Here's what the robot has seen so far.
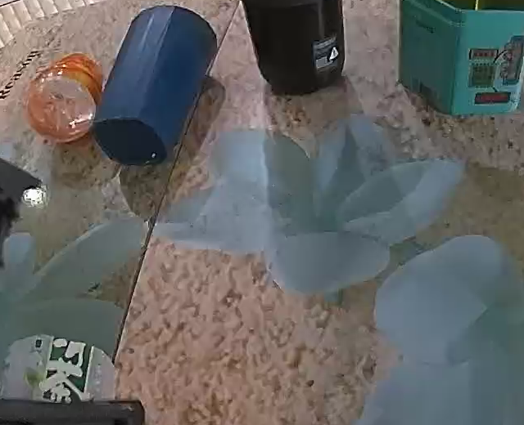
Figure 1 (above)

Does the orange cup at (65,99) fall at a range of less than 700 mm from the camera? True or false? True
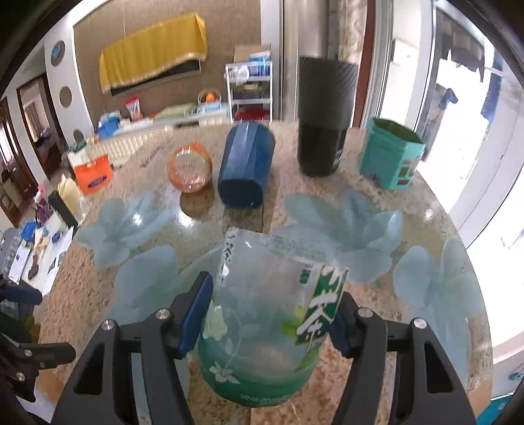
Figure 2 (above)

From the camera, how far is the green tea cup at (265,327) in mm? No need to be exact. 73 mm
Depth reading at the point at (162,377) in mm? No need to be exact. 41 mm
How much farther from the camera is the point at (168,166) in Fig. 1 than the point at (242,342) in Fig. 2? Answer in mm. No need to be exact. 288 mm
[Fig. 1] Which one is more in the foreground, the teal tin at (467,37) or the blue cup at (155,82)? The teal tin
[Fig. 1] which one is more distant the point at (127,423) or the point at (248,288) The point at (248,288)
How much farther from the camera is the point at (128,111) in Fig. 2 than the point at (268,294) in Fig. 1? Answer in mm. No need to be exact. 1222 mm
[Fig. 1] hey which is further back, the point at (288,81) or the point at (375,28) The point at (375,28)
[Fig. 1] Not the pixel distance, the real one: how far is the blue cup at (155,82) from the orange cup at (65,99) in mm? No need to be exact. 89 mm
